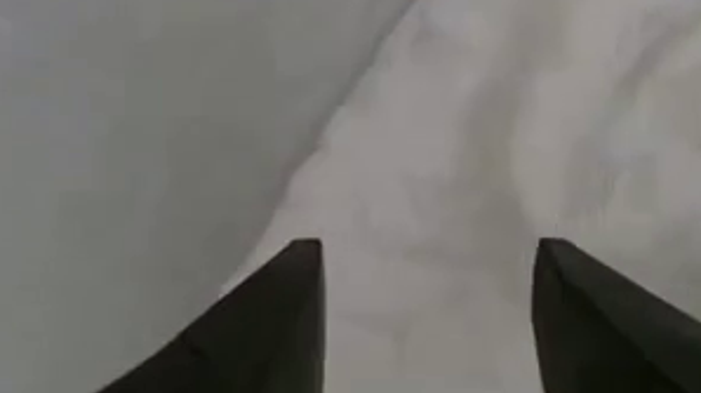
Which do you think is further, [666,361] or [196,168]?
[196,168]

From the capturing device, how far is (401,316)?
0.162m

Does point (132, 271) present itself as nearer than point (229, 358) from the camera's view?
No

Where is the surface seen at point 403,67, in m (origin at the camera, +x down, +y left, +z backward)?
(-0.028, -0.012, -0.165)

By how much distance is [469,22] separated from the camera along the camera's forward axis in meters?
0.164

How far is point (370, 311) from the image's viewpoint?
6.40 inches

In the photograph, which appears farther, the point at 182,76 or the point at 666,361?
the point at 182,76

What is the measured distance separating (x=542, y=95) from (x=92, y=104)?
0.099 m

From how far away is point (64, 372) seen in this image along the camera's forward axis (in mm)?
168

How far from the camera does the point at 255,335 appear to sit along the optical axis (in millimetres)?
75

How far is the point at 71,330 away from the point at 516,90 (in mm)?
109

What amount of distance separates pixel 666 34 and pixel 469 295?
0.070 m

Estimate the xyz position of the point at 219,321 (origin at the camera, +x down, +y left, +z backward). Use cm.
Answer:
(1.2, 1.3, -7.8)

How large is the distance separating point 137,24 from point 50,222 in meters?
0.048

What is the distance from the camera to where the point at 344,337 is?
0.533 ft

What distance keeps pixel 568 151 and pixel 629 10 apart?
3.3 centimetres

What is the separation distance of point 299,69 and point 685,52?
0.272 feet

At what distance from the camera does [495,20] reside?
0.536ft

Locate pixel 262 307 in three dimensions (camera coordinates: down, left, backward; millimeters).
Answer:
(12, 9, -81)

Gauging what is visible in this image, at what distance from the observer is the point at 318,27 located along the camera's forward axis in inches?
6.59

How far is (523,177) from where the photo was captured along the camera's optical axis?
0.162m
